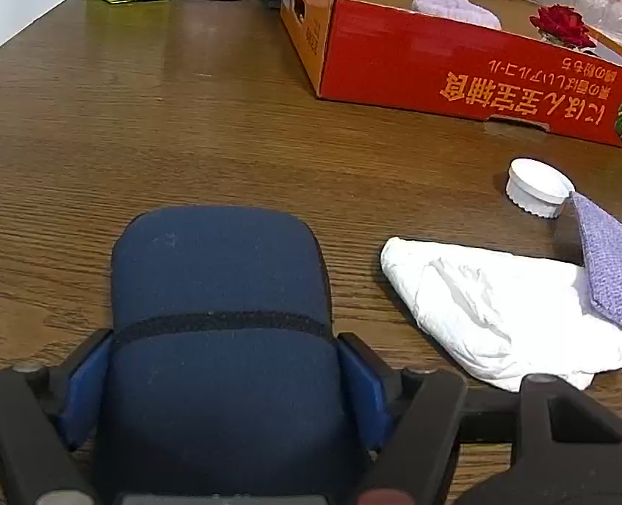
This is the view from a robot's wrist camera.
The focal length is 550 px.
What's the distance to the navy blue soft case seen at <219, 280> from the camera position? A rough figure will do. 144mm
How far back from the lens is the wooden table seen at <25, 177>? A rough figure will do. 227mm
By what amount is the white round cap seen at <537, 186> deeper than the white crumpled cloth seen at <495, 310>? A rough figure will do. 74mm
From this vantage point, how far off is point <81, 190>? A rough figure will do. 230mm
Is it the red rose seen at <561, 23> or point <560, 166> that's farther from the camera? The red rose seen at <561, 23>
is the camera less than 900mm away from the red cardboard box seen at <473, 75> Yes
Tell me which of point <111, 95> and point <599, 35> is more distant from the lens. Point <599, 35>
